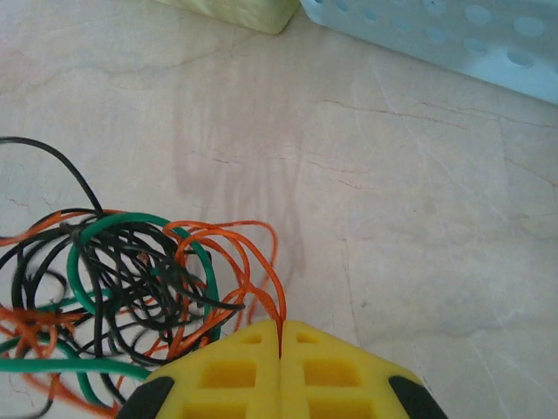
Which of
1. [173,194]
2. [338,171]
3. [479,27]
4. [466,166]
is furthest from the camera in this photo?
[173,194]

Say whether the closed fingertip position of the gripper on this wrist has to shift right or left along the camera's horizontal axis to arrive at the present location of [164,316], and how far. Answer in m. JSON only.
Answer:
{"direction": "left", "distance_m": 0.041}

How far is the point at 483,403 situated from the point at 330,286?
2.50 inches

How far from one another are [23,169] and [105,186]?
10.3cm

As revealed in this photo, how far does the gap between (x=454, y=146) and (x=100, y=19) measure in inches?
11.39

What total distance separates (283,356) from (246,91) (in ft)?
0.51

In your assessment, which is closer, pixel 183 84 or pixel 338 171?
pixel 338 171

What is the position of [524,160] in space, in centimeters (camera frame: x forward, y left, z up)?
(12.4, -9.1, 1.8)

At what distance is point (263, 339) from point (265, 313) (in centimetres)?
7.4

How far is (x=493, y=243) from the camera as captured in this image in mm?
121

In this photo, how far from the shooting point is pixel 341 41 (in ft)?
0.56

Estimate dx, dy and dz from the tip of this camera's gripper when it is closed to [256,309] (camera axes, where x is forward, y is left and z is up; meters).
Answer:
(0.061, 0.010, -0.009)

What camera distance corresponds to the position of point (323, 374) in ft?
0.23

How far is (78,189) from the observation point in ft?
0.76

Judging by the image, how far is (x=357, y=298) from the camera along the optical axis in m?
0.14

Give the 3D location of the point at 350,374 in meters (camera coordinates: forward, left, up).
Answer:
(0.069, -0.015, -0.033)

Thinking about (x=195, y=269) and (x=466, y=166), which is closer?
(x=466, y=166)

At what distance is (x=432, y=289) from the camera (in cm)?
12.6

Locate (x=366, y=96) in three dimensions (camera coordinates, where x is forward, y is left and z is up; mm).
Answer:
(157, -42, 53)

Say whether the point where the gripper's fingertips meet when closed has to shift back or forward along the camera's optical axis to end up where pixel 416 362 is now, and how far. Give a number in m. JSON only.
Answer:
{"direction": "forward", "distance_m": 0.029}

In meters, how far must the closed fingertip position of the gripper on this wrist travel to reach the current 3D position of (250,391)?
0.04

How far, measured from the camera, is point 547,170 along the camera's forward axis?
0.393 feet

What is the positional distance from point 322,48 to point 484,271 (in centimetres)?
12.8

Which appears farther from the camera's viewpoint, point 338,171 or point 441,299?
point 338,171

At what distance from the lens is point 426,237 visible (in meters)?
0.13

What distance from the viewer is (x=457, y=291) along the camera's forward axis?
0.401 feet

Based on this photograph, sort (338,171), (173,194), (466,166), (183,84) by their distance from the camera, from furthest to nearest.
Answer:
(183,84), (173,194), (338,171), (466,166)
